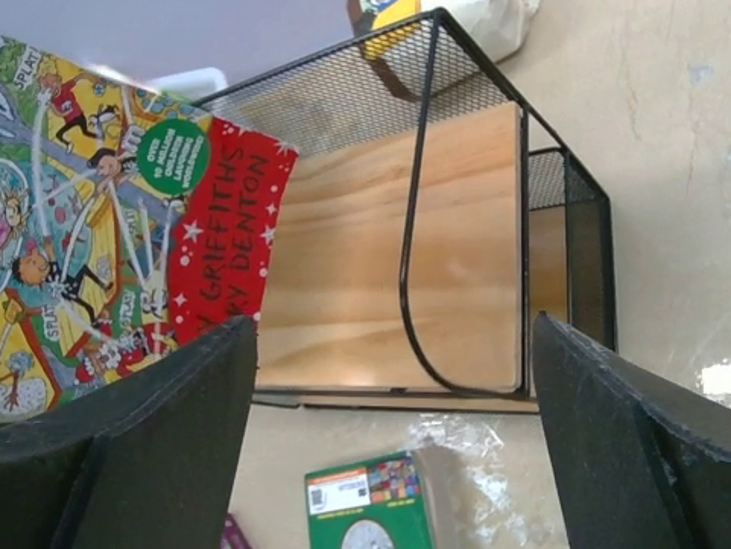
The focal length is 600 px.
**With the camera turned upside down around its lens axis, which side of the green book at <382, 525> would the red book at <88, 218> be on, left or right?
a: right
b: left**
a

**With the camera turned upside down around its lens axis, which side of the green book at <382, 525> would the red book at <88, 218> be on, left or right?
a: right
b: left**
a

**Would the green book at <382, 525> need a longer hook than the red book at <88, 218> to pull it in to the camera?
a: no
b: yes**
b

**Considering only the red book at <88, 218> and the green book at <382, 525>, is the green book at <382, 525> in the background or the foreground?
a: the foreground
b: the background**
b

